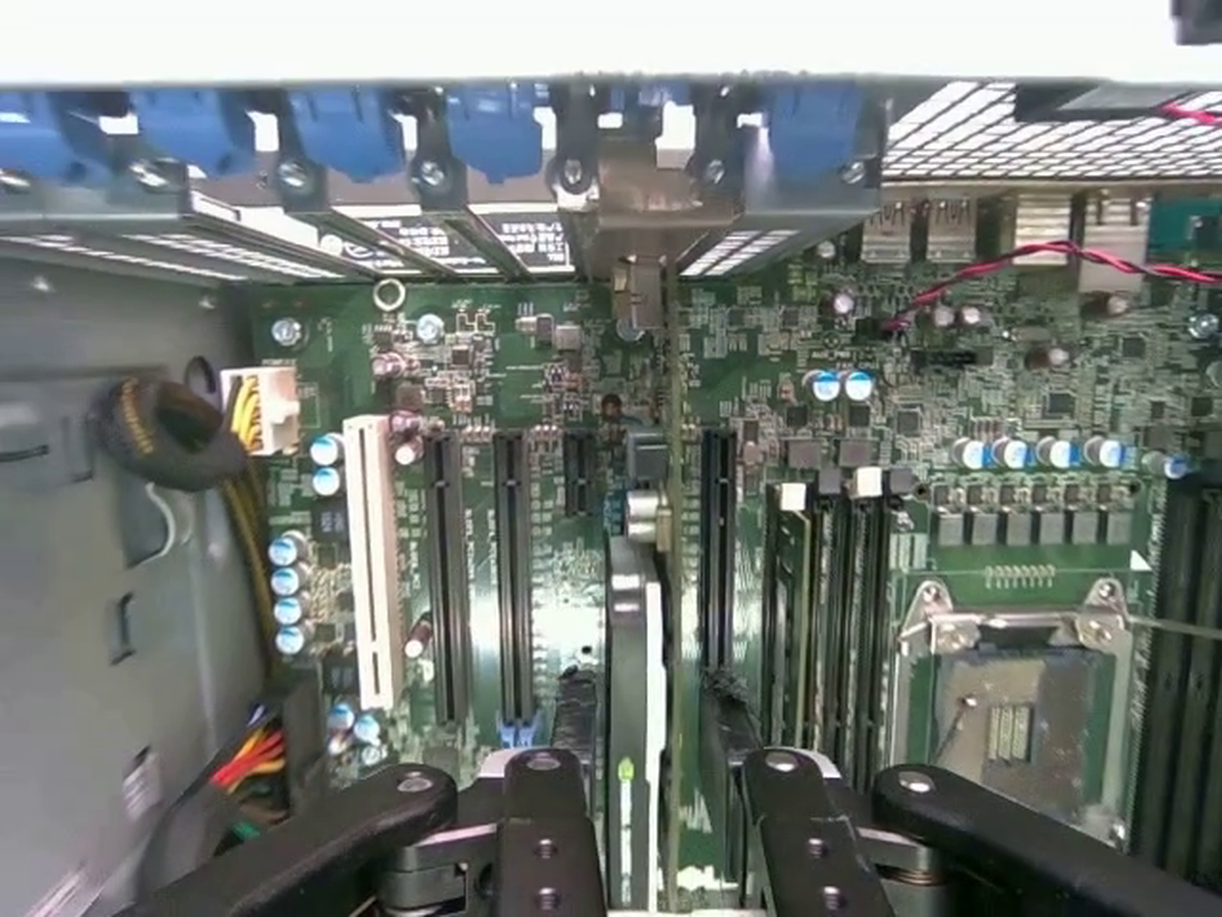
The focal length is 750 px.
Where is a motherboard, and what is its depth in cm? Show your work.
Pixel: (905, 520)
Edges: (277, 611), (1162, 544)
Apparent span = sqrt((1162 - 277)^2 + (611 - 544)^2) = 888 px
Physical span: about 27.1 cm
Depth = focal length * physical span / apparent span = 750 * 27.1 / 888 = 22.9 cm
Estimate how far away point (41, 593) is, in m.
0.146
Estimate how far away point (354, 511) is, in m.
0.213
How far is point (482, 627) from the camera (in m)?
0.231
